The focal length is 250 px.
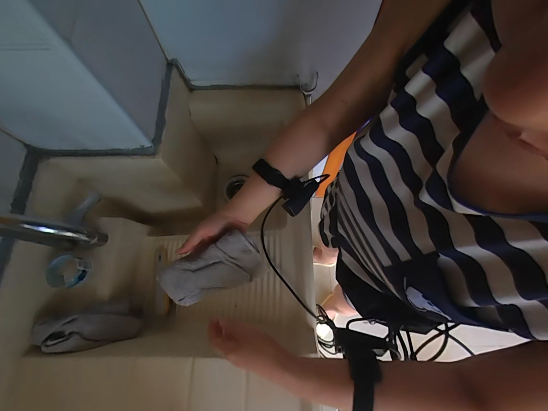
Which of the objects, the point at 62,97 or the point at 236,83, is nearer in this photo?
the point at 62,97

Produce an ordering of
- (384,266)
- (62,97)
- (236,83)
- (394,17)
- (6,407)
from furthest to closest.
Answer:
1. (236,83)
2. (6,407)
3. (62,97)
4. (384,266)
5. (394,17)

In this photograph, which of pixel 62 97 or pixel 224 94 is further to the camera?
pixel 224 94

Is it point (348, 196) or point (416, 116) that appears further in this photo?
point (348, 196)

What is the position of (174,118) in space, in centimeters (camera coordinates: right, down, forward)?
(-26.4, -23.0, 66.6)

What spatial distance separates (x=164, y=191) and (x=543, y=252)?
678 mm

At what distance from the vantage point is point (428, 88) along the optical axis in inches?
8.75

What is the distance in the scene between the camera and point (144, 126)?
78.1cm

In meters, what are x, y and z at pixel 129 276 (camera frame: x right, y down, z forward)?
(-0.356, 0.174, 0.619)

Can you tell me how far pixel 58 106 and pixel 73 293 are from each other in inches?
14.59

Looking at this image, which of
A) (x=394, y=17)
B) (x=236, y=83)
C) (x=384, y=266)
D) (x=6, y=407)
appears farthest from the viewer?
(x=236, y=83)

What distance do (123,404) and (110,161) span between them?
0.467 m

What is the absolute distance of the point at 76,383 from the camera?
0.456 metres

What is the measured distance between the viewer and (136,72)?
0.663m

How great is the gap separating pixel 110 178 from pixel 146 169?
11.3 cm

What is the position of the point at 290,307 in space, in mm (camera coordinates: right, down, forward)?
(36, 214, 532)

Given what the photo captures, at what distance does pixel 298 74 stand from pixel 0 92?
582 mm

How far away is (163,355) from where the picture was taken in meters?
0.472

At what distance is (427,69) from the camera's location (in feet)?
0.690

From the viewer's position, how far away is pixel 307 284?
54.2cm

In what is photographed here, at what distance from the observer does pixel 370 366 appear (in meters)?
0.335

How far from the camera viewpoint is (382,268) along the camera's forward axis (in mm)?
351

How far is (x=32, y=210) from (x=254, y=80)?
0.583 m
